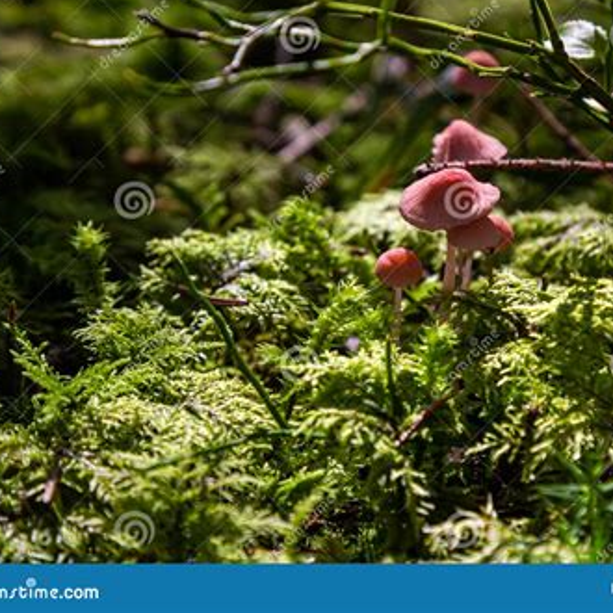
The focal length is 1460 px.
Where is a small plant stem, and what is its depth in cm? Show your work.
Location: (437, 26)
Endpoints: (322, 2), (547, 51)
Span in pixels = √((547 − 322)² + (51 − 2)²) = 230 px
True span ≈ 4.8 cm
Depth = focal length × true span ÷ span in pixels = 1460 × 4.8 ÷ 230 = 30.5 cm
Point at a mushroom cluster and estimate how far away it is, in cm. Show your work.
Location: (450, 212)
Endpoints: (396, 327), (480, 130)
Span in pixels = √((480 − 396)² + (327 − 130)²) = 214 px
True span ≈ 4.2 cm
Depth = focal length × true span ÷ span in pixels = 1460 × 4.2 ÷ 214 = 28.7 cm
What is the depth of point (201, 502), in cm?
24.7
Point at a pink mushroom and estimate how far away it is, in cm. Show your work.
Location: (448, 207)
Endpoints: (443, 290), (457, 169)
Span in pixels = √((457 − 443)² + (290 − 169)²) = 122 px
True span ≈ 2.3 cm
Depth = focal length × true span ÷ span in pixels = 1460 × 2.3 ÷ 122 = 27.5 cm
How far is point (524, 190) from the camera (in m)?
0.373
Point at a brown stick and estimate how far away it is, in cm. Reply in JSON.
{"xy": [612, 169], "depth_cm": 30.1}
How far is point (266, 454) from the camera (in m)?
0.271
